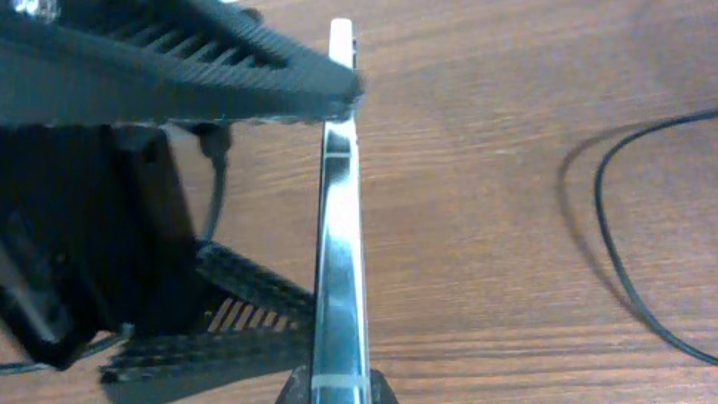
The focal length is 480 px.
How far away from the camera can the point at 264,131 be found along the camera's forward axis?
0.438 metres

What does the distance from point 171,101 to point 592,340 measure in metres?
0.298

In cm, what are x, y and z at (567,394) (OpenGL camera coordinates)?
(12.6, -11.6, -29.0)

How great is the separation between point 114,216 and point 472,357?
0.795 feet

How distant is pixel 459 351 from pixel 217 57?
0.859 feet

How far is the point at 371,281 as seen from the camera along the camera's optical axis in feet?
1.145

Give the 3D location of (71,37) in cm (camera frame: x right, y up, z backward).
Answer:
(-5.2, 3.0, -8.6)

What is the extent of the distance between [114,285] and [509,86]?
0.349 metres

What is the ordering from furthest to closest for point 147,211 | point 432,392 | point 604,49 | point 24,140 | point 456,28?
1. point 456,28
2. point 604,49
3. point 432,392
4. point 147,211
5. point 24,140

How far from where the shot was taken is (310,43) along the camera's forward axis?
479mm

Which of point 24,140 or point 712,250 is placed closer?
point 24,140

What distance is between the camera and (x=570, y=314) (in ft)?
1.022

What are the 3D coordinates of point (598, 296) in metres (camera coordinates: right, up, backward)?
(0.155, -0.061, -0.313)

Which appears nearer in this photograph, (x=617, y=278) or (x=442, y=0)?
(x=617, y=278)

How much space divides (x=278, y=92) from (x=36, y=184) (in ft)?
0.215

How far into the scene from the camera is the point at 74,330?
5.53 inches

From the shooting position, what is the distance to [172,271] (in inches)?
6.73

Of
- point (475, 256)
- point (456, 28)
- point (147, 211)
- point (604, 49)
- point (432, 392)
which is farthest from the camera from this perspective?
point (456, 28)

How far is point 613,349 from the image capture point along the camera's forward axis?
0.297 m

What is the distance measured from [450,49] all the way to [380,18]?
0.271 ft

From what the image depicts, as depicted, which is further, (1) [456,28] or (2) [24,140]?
(1) [456,28]

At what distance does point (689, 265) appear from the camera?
31.1 cm

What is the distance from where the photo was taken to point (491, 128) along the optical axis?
391 millimetres
